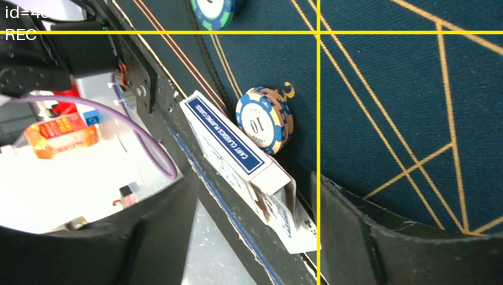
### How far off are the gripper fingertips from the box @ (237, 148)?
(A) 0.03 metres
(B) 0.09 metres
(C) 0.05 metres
A

